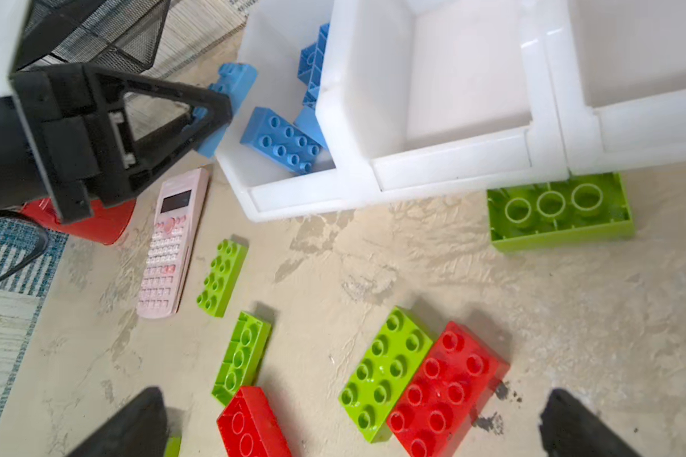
Q1. If both were the same real size, which would look smaller in the photo: the pink calculator or the paired red brick at (447,395)?
(A) the pink calculator
(B) the paired red brick
A1. (A)

Q2. If I crop a thin strip at a time from the right side, which of the pink calculator or the paired green brick at (386,365) stays in the picture longer?
(A) the paired green brick
(B) the pink calculator
A2. (B)

Q3. Which border of the image, right or left, is nearer to the pink calculator?
(A) right
(B) left
A3. (B)

Q4. Calling sorted(objects, key=lambda o: o.y) on pixel coordinates with y pointing down, which is last, the paired green brick at (386,365) or the pink calculator?
(A) the pink calculator
(B) the paired green brick
A4. (B)

Q5. Which arrow key, left or right, moves a cursor on this image from the upturned green brick at (560,211) toward the paired red brick at (447,395)?
(A) right
(B) left
A5. (B)

